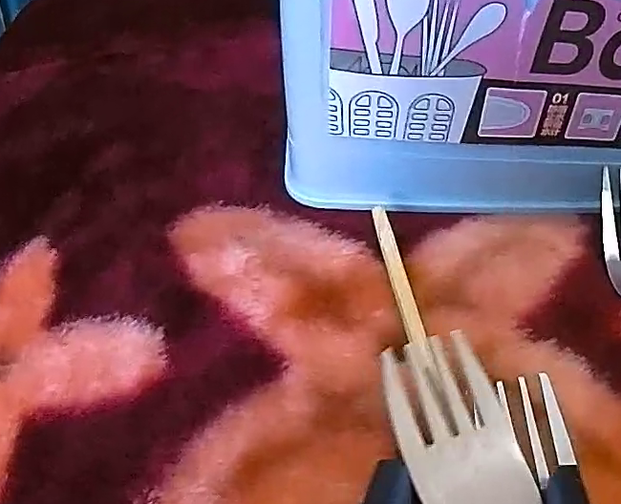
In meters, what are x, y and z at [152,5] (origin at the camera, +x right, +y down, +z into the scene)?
(-0.105, -0.150, 0.332)

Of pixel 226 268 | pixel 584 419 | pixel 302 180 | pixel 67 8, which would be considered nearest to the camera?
pixel 584 419

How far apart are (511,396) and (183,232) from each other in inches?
4.53

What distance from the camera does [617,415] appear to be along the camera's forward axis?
131 mm

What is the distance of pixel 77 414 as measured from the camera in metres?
0.144

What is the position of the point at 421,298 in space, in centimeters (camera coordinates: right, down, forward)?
(3.2, 1.3, 16.5)

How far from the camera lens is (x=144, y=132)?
0.774ft

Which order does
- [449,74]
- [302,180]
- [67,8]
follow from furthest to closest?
[67,8], [302,180], [449,74]

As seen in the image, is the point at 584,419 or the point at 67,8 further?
the point at 67,8

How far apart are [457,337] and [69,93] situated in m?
0.224

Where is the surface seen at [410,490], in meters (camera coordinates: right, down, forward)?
(0.019, 0.048, 0.111)

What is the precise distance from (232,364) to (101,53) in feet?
0.712

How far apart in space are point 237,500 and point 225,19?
25.7cm

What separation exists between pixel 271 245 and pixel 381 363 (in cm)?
5.6

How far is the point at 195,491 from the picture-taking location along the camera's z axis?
0.128 metres

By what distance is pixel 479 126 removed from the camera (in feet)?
0.560

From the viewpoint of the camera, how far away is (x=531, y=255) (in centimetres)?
17.5

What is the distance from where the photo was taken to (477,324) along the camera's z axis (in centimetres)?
15.7

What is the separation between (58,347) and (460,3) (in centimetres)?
14.4

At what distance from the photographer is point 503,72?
155mm

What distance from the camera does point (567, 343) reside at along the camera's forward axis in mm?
149

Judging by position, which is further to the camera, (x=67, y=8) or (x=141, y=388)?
(x=67, y=8)

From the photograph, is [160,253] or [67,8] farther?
[67,8]
